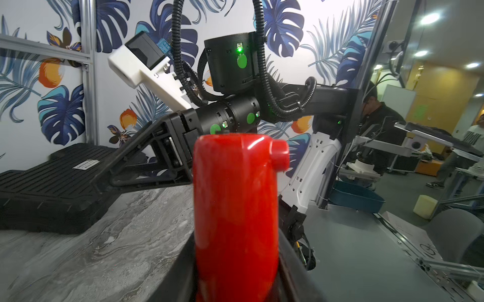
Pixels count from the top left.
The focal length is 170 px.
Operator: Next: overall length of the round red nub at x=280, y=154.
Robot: 1.3 cm
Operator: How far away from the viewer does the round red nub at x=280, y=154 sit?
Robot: 6.9 cm
